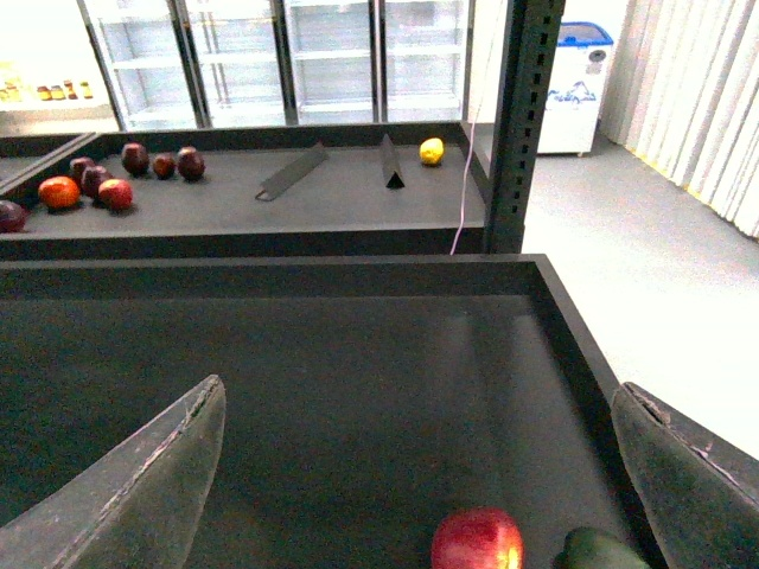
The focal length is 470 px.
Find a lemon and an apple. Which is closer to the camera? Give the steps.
Lemon: at (431, 151), depth ≈ 135.1 cm
Apple: at (478, 538), depth ≈ 40.7 cm
Compare the depths: 40.7 < 135.1
Answer: apple
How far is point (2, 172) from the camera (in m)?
1.43
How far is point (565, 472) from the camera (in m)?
0.54
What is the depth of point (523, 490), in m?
0.52
